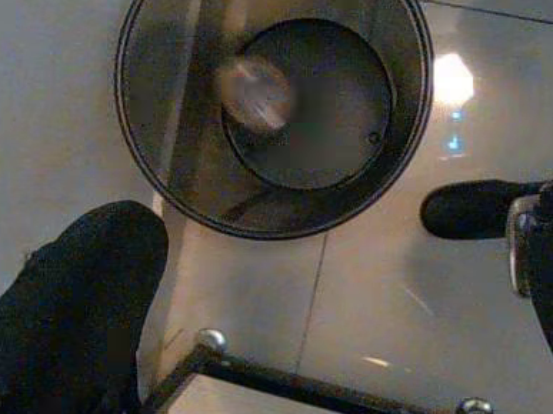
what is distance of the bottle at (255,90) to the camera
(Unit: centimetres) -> 63.3
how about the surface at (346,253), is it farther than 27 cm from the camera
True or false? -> True.
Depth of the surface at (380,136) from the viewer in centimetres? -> 61.8
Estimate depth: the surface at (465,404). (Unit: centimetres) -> 65.7
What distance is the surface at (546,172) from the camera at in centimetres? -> 63.1
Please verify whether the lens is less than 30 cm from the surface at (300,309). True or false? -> False.
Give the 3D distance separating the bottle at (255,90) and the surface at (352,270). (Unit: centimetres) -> 23.1
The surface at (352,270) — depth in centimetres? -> 67.1
